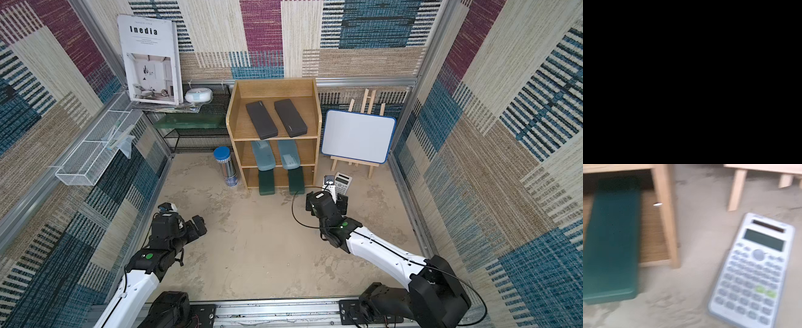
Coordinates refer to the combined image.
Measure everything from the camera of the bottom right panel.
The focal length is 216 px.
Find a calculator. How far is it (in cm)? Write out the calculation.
Pixel: (753, 275)
Endpoints: (722, 264), (783, 283)
Size in pixels = sqrt((783 - 722)^2 + (283 - 264)^2) = 64 px
True size ≈ 8.5 cm
Distance from the camera = focal length * true size / size in pixels = 216 * 8.5 / 64 = 28.7 cm
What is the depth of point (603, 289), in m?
0.257
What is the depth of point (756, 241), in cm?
32.4
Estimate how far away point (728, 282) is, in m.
0.289
